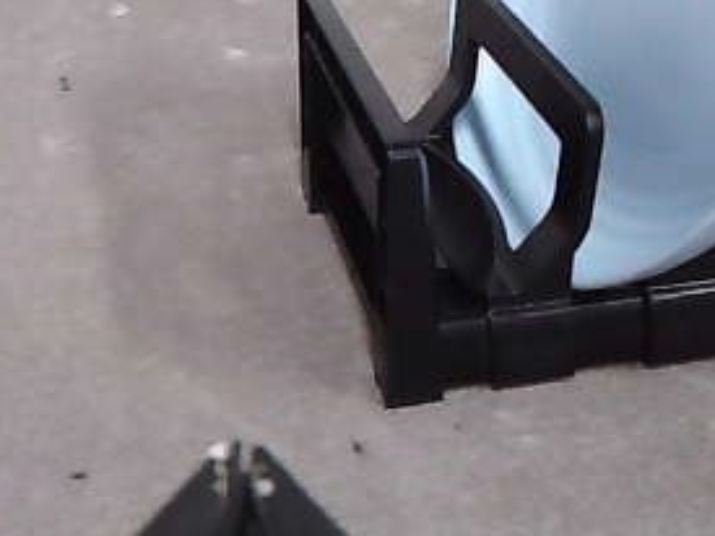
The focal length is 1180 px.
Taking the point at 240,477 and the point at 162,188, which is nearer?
the point at 240,477

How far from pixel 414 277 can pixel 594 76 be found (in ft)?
0.35

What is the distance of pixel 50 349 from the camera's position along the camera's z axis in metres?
0.34

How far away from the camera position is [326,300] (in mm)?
360

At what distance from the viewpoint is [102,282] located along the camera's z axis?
1.208 ft

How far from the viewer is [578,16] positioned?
1.255 ft

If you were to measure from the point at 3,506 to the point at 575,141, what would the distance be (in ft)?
0.56

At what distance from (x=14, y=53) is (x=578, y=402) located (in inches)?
12.64

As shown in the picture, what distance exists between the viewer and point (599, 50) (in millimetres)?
371

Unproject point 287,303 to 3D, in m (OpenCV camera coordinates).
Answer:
(-0.021, 0.011, 0.359)

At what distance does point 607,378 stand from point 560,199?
5.1 cm

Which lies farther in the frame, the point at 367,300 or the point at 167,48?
the point at 167,48

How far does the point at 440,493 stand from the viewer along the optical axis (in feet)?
0.96

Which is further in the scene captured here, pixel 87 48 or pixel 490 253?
pixel 87 48

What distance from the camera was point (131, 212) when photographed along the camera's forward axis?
0.41m

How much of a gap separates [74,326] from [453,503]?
130 millimetres

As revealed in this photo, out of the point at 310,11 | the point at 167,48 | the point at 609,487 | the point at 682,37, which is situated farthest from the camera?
the point at 167,48

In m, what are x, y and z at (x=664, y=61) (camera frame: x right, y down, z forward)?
(0.085, -0.058, 0.341)

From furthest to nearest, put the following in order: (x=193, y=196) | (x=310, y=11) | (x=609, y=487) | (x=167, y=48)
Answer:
(x=167, y=48)
(x=193, y=196)
(x=310, y=11)
(x=609, y=487)

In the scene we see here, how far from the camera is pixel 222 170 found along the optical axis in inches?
16.82

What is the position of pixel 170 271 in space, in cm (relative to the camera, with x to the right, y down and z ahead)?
(-6.0, 0.1, 37.4)

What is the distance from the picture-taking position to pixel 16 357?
33.6cm

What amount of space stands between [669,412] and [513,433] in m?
0.04
